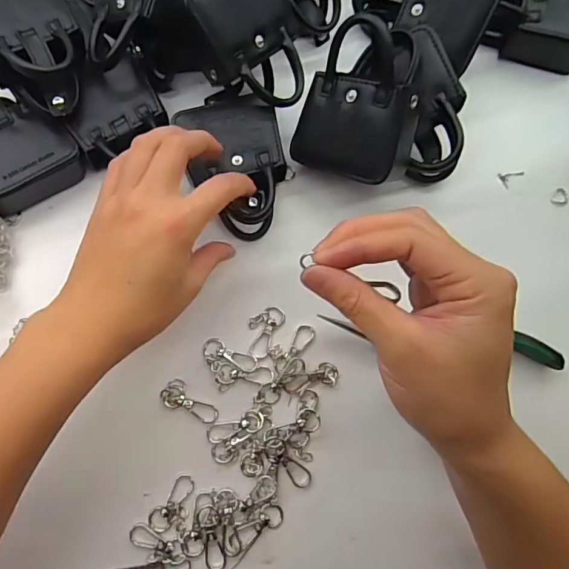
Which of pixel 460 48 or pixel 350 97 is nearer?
pixel 350 97

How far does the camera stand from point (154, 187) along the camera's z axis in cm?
26.1

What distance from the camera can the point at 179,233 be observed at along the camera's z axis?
0.834 ft

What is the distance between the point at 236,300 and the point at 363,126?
14.6 cm

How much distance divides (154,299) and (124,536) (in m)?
0.169

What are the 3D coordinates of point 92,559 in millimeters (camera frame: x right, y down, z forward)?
(-129, 183, 295)

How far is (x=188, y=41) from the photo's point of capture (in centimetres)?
33.2

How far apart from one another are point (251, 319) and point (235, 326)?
13 mm

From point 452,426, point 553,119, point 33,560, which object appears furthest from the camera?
point 553,119

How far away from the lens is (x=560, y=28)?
392 millimetres

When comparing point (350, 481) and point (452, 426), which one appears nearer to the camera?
point (452, 426)

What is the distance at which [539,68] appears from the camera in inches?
16.52

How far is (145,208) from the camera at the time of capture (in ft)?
0.834

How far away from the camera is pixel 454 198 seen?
391mm

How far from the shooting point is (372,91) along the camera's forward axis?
0.311m

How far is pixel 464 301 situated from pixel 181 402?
19.6cm

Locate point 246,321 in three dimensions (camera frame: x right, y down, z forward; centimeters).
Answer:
(-3.0, 2.7, 34.1)

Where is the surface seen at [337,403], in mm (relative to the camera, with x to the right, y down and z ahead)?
(33, 83, 336)

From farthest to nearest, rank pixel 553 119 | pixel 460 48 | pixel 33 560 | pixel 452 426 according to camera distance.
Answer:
pixel 553 119 → pixel 460 48 → pixel 33 560 → pixel 452 426

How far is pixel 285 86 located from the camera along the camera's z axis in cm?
37.6

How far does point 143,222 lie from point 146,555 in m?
0.218

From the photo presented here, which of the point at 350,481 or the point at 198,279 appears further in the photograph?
the point at 350,481

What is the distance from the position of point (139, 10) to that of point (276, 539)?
366 millimetres
